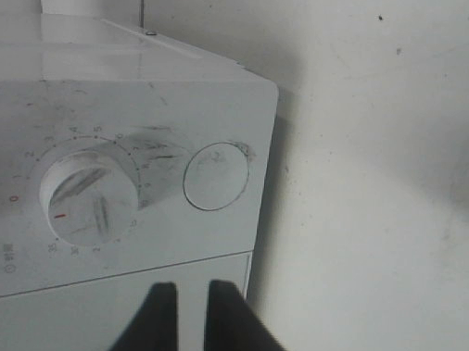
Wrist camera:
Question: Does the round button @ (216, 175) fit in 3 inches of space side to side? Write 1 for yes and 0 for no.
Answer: 1

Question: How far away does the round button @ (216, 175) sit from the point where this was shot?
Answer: 0.222 meters

